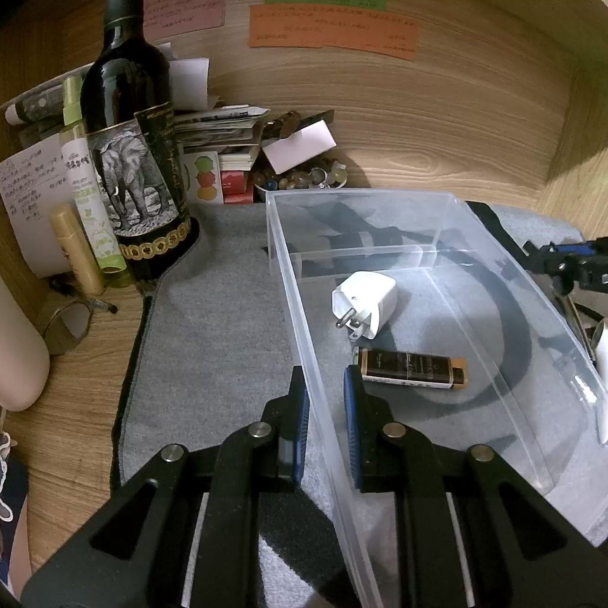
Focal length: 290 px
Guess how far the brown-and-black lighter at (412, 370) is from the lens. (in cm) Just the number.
18
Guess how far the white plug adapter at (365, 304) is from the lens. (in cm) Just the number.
18
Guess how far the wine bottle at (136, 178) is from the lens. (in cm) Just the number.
15
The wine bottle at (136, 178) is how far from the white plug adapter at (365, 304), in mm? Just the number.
179
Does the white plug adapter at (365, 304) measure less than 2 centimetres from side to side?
Nope.
